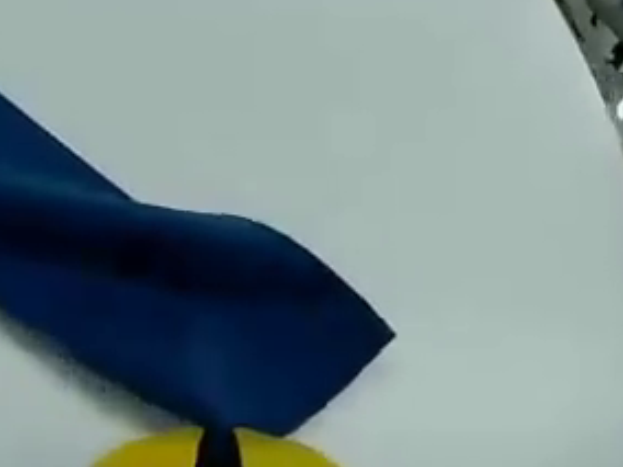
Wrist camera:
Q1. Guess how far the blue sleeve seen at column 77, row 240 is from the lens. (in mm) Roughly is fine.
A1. 145 mm

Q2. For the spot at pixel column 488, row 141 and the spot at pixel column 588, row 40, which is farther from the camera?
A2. the spot at pixel column 588, row 40

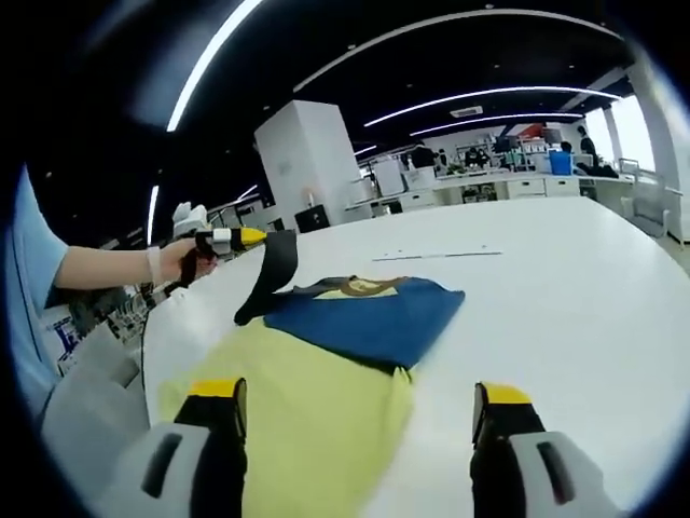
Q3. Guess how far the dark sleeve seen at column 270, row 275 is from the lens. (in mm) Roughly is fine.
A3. 391 mm

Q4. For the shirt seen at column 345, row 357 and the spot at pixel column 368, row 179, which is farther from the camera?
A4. the spot at pixel column 368, row 179

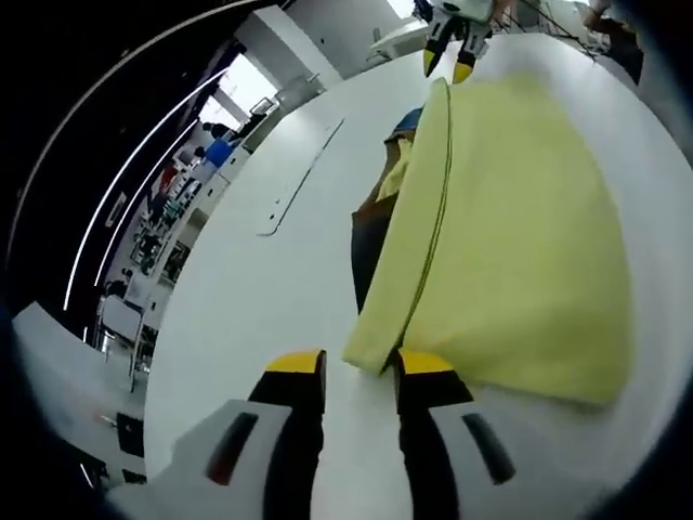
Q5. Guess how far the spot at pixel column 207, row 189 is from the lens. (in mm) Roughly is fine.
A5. 1724 mm

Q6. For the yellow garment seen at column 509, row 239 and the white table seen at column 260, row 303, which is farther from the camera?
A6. the white table

